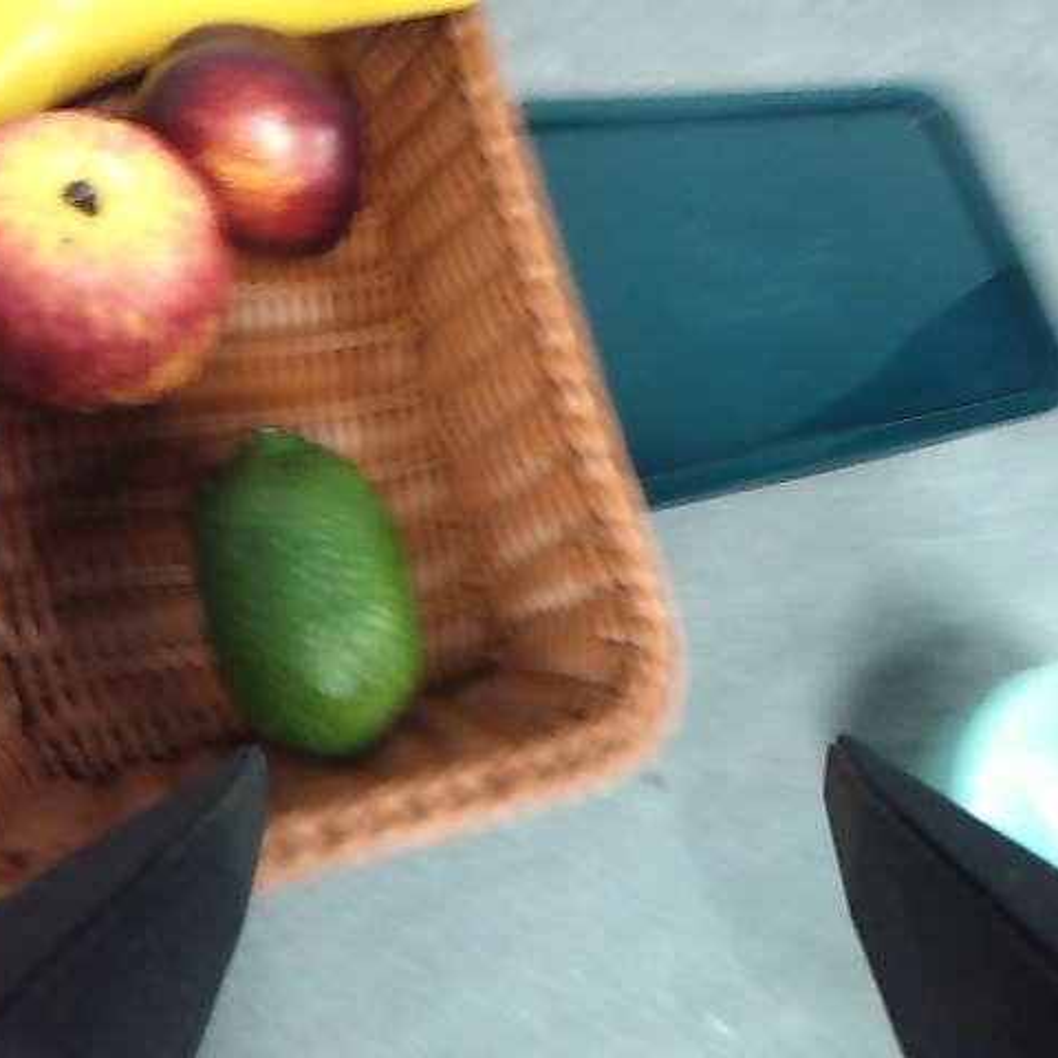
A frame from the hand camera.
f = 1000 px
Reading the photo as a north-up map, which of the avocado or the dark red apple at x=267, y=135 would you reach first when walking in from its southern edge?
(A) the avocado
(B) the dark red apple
(A) the avocado
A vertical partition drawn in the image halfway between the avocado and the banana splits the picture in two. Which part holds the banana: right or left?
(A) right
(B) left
(B) left
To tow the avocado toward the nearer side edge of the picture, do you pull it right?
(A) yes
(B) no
(B) no
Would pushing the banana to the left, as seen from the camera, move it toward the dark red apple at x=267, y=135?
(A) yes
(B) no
(B) no
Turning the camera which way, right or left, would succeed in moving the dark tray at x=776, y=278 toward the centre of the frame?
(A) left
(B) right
(B) right
